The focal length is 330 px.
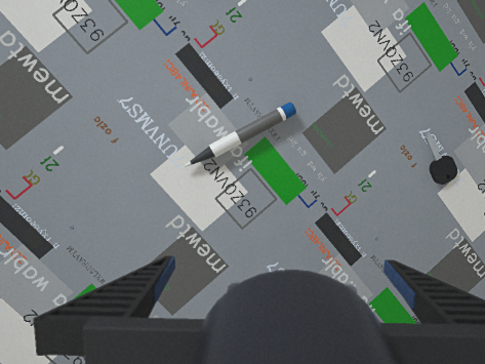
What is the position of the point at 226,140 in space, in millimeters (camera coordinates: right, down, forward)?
(-11, -30, 231)

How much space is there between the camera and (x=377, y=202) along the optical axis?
0.264m

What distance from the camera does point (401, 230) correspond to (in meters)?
0.271

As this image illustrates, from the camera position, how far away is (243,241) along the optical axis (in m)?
0.255

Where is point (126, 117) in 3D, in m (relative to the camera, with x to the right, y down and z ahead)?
(-0.081, -0.046, 0.229)

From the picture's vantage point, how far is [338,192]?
0.258 metres

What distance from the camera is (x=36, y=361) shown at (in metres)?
0.251

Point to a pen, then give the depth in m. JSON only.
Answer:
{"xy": [245, 133], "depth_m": 0.231}

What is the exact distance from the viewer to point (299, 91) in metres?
0.240

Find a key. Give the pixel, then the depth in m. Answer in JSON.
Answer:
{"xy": [440, 163], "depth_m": 0.261}

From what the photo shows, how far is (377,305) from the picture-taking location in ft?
0.917

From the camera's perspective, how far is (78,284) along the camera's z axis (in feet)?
0.804
